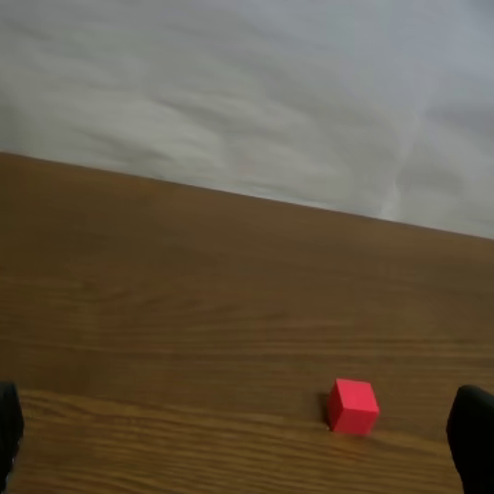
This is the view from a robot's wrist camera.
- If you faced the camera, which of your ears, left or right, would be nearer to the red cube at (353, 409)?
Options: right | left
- left
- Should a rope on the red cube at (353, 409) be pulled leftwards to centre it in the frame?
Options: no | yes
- yes
